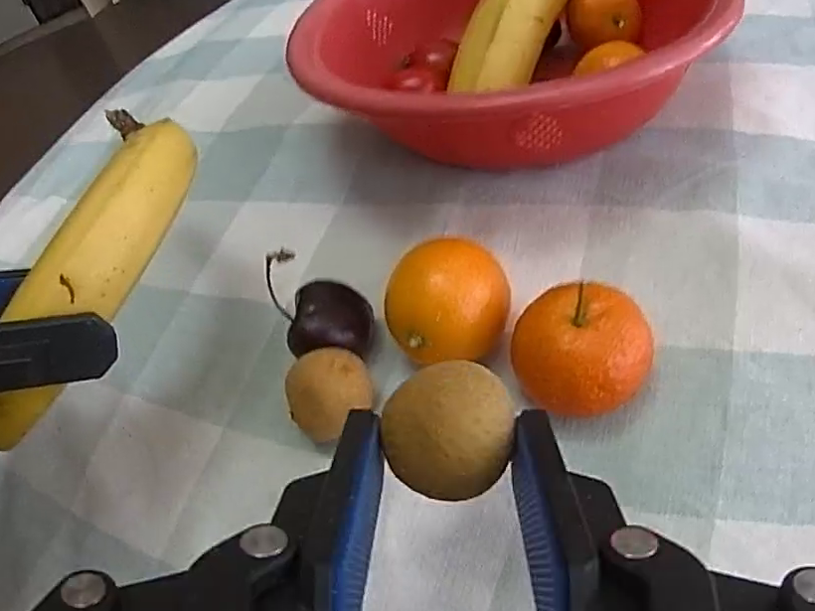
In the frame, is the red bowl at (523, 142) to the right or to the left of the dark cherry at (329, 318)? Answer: right
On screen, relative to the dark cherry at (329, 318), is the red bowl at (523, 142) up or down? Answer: up
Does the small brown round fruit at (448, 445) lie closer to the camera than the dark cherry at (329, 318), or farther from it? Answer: closer
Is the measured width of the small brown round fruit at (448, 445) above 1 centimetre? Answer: Yep
